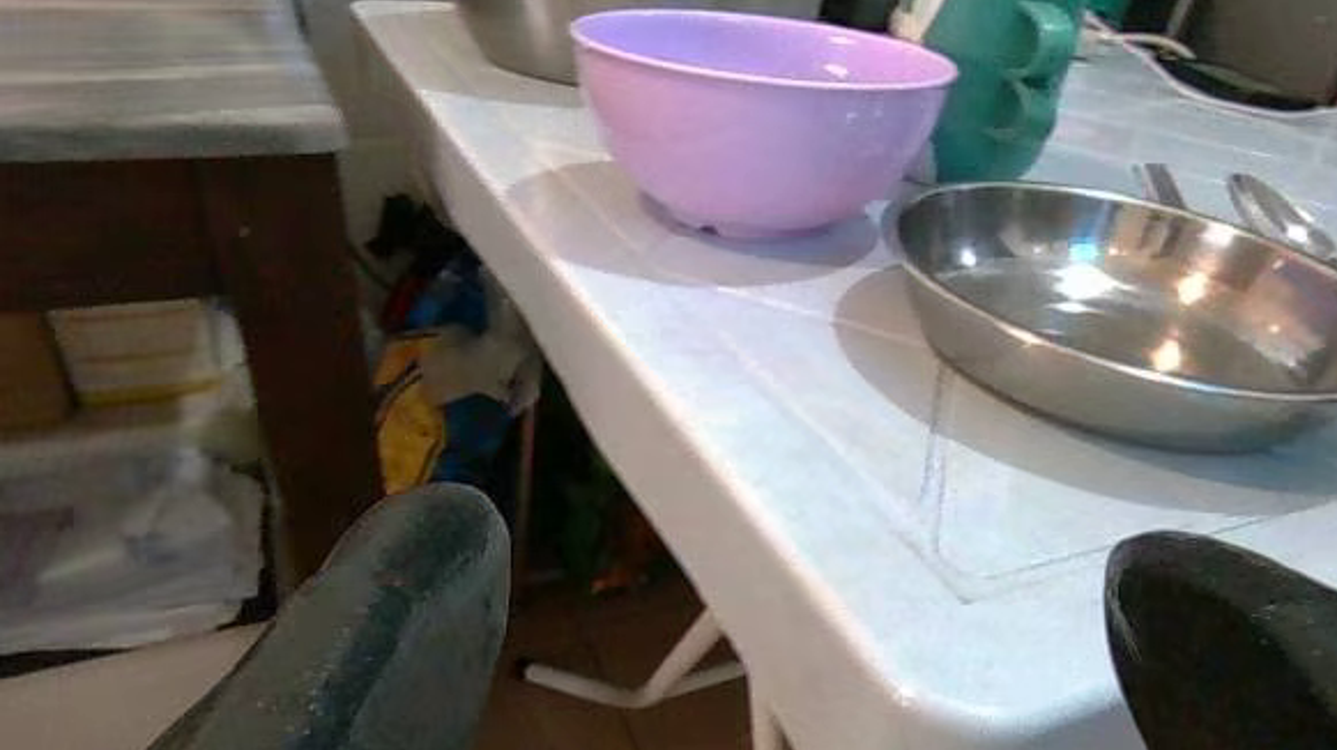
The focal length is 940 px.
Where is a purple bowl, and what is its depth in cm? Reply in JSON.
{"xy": [760, 125], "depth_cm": 30.9}
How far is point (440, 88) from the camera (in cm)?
51.5
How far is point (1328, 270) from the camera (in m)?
0.312
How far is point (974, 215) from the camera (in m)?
0.342
